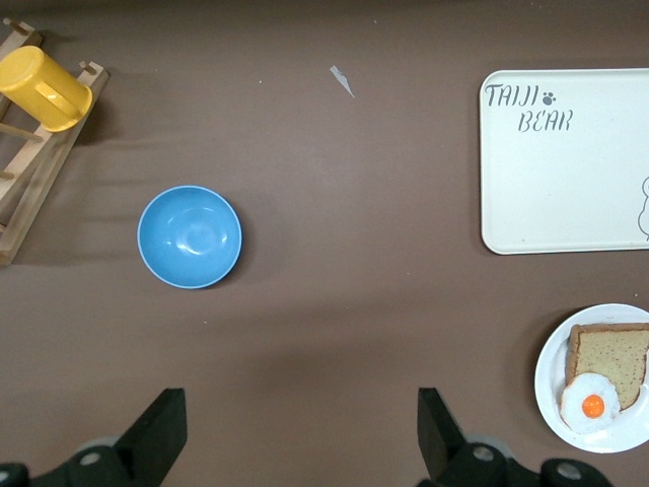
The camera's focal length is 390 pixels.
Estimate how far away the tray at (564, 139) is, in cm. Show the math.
Actual size ~ 26.3 cm
Edges: (563, 70), (567, 250)
Size in pixels = sqrt((567 - 563)**2 + (250 - 70)**2) = 180 px
Depth = focal length * actual size / size in pixels = 390 * 26.3 / 180 = 57.0 cm
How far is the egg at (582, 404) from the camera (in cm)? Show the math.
Actual size ~ 8.2 cm
Edges: (559, 412), (615, 393)
Size in pixels = sqrt((615 - 559)**2 + (412 - 393)**2) = 59 px
Depth = focal length * actual size / size in pixels = 390 * 8.2 / 59 = 54.2 cm
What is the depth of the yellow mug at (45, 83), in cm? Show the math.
Actual size ~ 6.7 cm
Edges: (24, 110), (60, 66)
Size in pixels = sqrt((60 - 24)**2 + (110 - 66)**2) = 57 px
Depth = focal length * actual size / size in pixels = 390 * 6.7 / 57 = 45.8 cm
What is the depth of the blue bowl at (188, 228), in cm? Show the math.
Actual size ~ 13.3 cm
Edges: (138, 237), (241, 237)
Size in pixels = 241 - 138 = 103 px
Depth = focal length * actual size / size in pixels = 390 * 13.3 / 103 = 50.4 cm
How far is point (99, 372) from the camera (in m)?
0.56
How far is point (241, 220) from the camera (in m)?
0.56
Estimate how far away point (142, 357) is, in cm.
56.3
